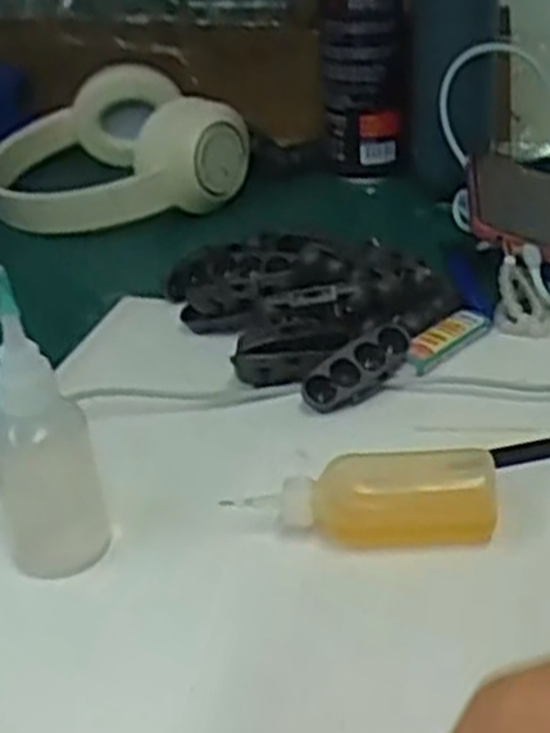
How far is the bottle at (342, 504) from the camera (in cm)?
41.1
